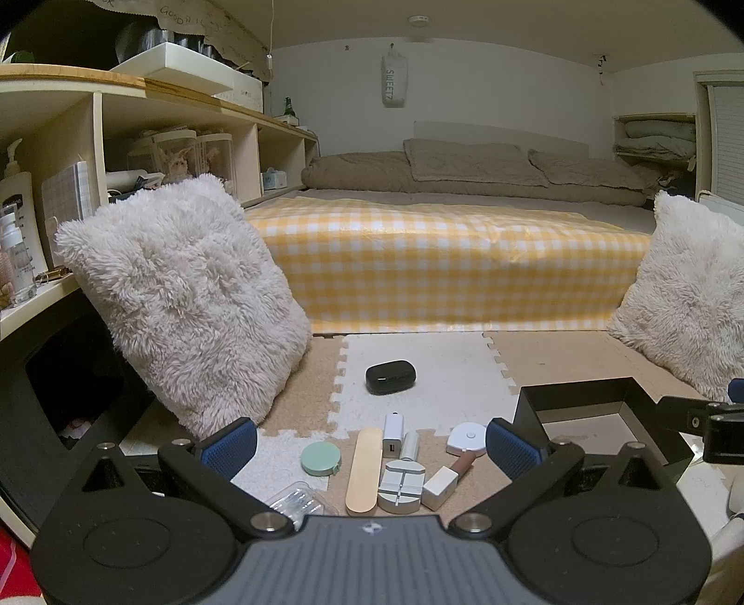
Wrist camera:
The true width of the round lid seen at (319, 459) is 1.9 inches.
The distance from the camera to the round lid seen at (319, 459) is 16.0 inches.
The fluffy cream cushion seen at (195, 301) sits 15.3 inches from the camera.
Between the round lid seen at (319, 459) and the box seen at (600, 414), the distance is 16.5 inches.
